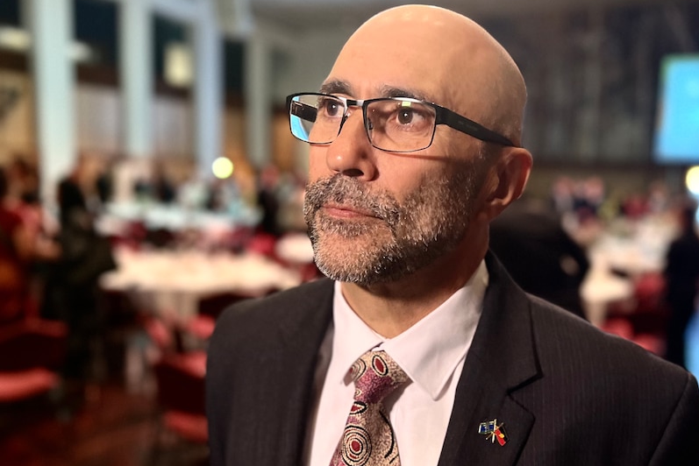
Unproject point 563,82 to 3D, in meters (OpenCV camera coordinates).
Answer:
(5.29, -3.71, 14.92)

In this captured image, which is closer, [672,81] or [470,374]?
[470,374]

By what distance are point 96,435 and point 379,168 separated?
12.7 feet

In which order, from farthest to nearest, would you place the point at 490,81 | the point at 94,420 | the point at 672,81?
the point at 672,81 → the point at 94,420 → the point at 490,81

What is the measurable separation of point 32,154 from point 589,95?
1239cm

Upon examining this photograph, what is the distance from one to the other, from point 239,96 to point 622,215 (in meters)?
9.76

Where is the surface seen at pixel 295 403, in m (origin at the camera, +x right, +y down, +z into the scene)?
(-0.09, 0.30, 1.05)

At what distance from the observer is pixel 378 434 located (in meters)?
0.98

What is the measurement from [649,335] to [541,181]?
40.0ft

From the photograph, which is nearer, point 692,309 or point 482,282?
point 482,282

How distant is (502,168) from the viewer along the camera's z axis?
100 centimetres

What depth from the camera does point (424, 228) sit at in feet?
2.97

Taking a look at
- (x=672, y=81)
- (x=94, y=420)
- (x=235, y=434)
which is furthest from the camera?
(x=672, y=81)

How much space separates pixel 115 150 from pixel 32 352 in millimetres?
10322

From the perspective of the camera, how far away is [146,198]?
449 inches

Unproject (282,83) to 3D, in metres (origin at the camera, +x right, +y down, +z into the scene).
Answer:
(-1.81, -4.07, 16.54)

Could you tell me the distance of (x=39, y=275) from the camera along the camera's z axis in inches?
263

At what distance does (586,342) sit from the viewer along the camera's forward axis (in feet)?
3.28

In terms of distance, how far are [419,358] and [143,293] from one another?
4.65m

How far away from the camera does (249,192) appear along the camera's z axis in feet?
43.8

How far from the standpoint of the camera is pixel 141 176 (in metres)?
12.1

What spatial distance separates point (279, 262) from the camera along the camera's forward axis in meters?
6.28

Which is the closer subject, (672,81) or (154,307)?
(154,307)
